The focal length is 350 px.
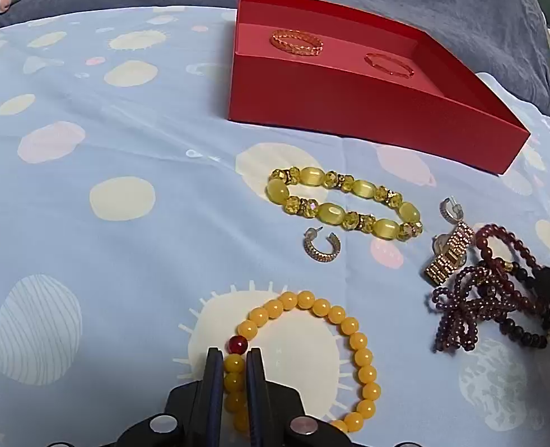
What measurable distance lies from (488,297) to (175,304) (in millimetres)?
160

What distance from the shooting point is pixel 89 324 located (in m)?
0.117

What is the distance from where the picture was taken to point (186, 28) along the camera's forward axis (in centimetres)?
34.5

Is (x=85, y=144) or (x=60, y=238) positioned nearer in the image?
(x=60, y=238)

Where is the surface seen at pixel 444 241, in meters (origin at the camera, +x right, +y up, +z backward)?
(0.099, -0.008, -0.183)

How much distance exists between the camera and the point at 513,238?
20.0 cm

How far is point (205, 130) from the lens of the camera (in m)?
0.210

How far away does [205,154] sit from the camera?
0.193 m

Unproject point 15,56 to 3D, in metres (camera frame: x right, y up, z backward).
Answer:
(-0.281, 0.205, -0.276)

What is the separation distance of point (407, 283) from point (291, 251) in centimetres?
6.0

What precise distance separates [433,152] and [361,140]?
61mm

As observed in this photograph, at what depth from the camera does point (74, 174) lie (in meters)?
0.168

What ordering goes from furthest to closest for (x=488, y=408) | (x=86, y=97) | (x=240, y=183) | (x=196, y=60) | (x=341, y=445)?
(x=196, y=60), (x=86, y=97), (x=240, y=183), (x=488, y=408), (x=341, y=445)

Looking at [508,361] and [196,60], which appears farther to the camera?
[196,60]

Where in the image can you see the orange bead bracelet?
(356, 344)

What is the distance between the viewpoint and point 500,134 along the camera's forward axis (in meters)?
0.223

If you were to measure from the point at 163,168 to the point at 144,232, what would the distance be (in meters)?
0.046

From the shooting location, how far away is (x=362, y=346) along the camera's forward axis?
0.435 ft
